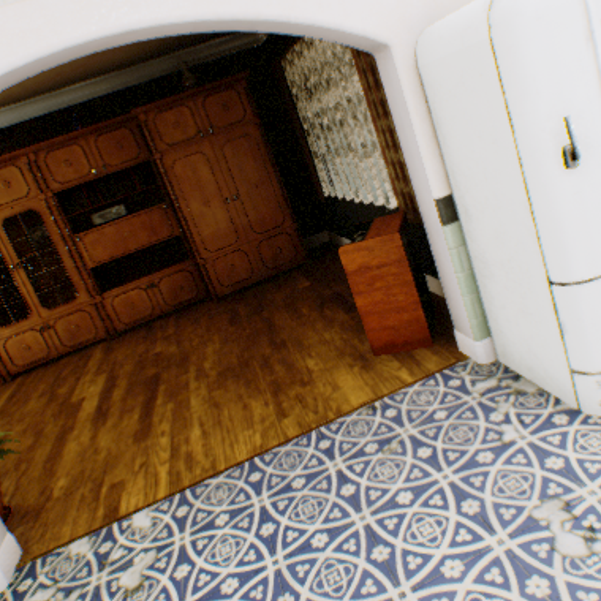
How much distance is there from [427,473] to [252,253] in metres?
4.45

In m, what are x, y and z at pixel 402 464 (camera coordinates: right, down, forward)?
(0.53, 0.83, 2.72)

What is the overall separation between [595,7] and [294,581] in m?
2.70

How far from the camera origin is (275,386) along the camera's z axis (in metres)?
3.98

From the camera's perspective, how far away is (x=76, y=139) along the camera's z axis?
602 cm

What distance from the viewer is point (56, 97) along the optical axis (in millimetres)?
6345

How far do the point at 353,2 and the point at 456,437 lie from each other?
236 cm

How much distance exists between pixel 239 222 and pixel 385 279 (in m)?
3.30

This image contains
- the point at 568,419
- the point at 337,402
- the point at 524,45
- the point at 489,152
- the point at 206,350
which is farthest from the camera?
the point at 206,350

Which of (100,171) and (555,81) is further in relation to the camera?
(100,171)

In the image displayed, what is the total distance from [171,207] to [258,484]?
14.4ft

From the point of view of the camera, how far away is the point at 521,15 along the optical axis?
1905 millimetres

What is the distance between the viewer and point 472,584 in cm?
201

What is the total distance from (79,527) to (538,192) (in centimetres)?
316

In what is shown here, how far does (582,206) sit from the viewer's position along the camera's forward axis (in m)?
2.16

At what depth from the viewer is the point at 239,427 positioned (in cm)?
361

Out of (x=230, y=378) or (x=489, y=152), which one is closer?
(x=489, y=152)

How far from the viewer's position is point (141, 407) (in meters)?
4.49

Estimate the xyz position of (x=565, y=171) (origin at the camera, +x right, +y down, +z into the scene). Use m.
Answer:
(1.13, -0.56, 2.10)

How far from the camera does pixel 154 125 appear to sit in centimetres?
593

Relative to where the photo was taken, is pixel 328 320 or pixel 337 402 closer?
pixel 337 402

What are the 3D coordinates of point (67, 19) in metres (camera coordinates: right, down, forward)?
(-1.10, -1.33, 2.27)

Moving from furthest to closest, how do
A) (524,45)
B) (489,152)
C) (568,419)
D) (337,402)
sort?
(337,402), (568,419), (489,152), (524,45)
